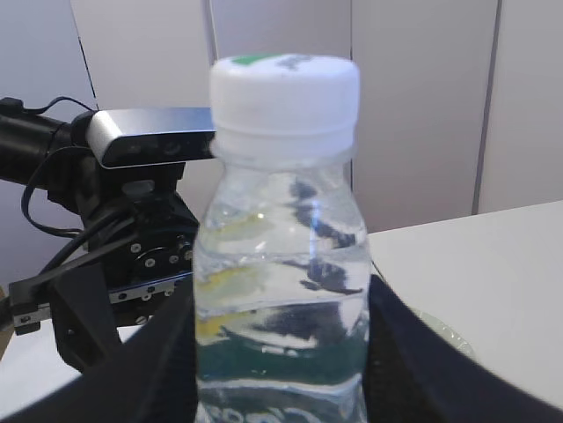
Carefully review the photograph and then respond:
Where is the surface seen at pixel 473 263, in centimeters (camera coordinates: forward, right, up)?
(78.8, 34.5, -12.3)

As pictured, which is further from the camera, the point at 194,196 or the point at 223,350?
the point at 194,196

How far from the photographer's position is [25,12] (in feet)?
3.710

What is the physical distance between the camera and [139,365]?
0.075m

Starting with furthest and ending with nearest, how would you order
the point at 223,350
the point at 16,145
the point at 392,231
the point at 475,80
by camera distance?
1. the point at 475,80
2. the point at 392,231
3. the point at 16,145
4. the point at 223,350

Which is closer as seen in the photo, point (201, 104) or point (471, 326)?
point (471, 326)

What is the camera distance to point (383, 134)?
1.412 meters

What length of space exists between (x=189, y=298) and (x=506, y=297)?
72.4 cm

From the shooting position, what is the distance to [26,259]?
1470mm

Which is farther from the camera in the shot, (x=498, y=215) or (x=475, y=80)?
(x=475, y=80)

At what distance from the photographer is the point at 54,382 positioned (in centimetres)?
61.3

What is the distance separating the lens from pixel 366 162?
146.0 cm

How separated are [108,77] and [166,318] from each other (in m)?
1.294

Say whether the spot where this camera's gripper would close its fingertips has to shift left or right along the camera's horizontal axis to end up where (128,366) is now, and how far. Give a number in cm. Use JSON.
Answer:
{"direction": "left", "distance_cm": 2.5}

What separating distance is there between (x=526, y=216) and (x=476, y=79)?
0.577 metres

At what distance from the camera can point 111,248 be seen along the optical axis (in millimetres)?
234

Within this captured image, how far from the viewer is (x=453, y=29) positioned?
125.7cm

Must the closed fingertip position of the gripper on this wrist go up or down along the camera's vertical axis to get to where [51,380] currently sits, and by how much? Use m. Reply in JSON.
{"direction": "down", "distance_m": 0.236}

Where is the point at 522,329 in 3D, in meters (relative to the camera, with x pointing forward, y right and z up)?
(0.637, 0.349, -0.196)

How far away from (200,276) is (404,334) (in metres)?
0.043

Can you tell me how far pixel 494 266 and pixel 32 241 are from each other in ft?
4.526

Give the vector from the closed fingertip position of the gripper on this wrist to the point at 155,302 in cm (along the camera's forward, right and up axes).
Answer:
(12.8, -7.3, -3.6)

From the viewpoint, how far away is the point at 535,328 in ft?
2.088

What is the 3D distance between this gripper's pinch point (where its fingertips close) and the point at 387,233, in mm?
819

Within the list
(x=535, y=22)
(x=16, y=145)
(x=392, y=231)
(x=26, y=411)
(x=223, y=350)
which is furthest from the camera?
(x=535, y=22)

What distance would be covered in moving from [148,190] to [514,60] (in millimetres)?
1255

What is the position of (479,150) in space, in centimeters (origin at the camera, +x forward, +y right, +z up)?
(143.8, 65.0, 14.8)
